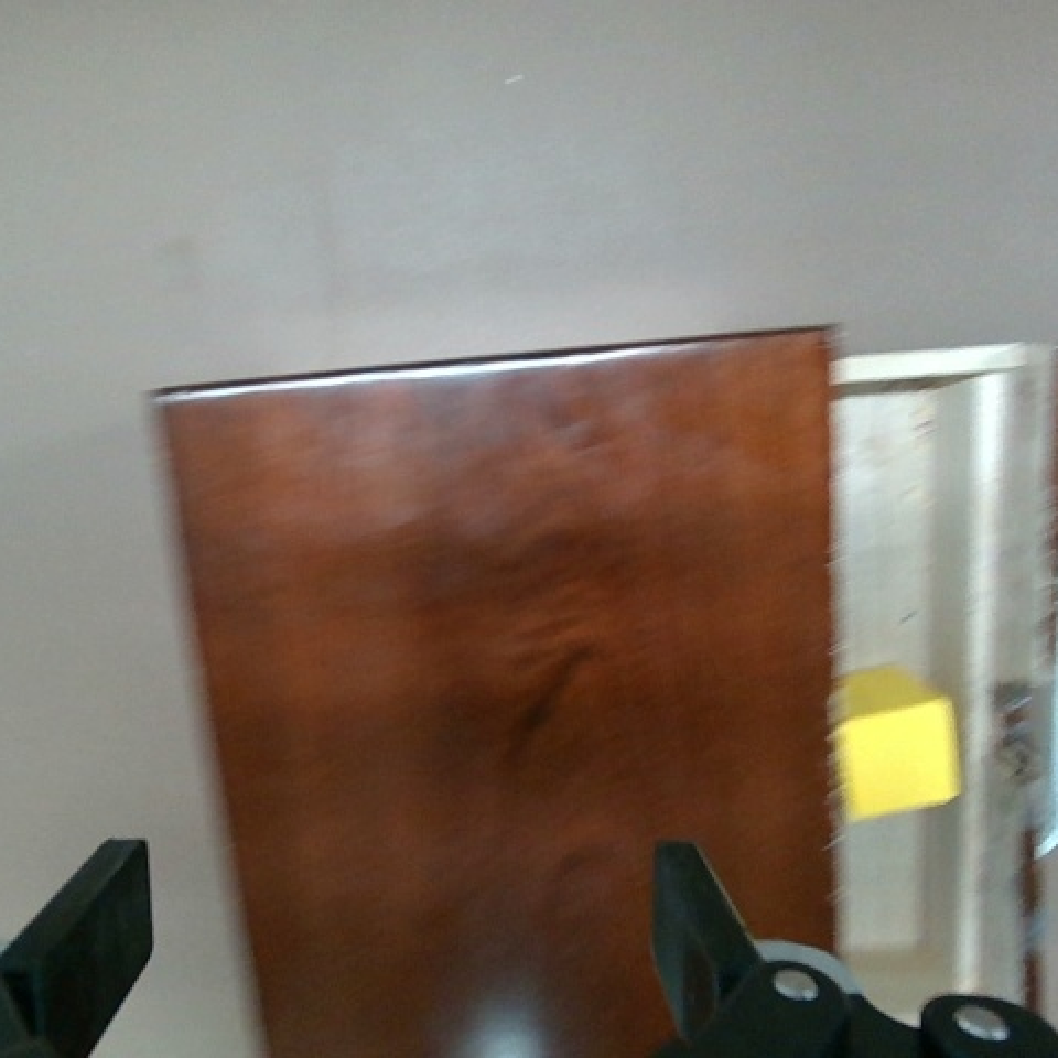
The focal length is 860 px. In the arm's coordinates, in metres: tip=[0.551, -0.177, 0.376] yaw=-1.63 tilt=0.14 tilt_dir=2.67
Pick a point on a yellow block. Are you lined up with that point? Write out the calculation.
Yellow block: at (895, 743)
Where the gripper would land: (455, 601)
Gap right in the picture ~ 0.195 m
Gap up in the picture ~ -0.081 m
Picture right, in the arm's axes = (cos(yaw), sin(yaw)) = (cos(-1.63), sin(-1.63)) = (-0.059, -0.998)
Picture up, in the arm's axes = (-sin(yaw), cos(yaw)) = (0.998, -0.059)
Move = gap right * picture right + gap up * picture up = 0.195 * (-0.059, -0.998) + (-0.081) * (0.998, -0.059) = (-0.092, -0.190) m
New position = tip + move = (0.551, -0.177) + (-0.092, -0.190) = (0.459, -0.367) m
Distance to move = sqrt((-0.092)**2 + (-0.190)**2) = 0.211 m
Lined up (within 0.02 m)? 0.211 >= 0.02, so no
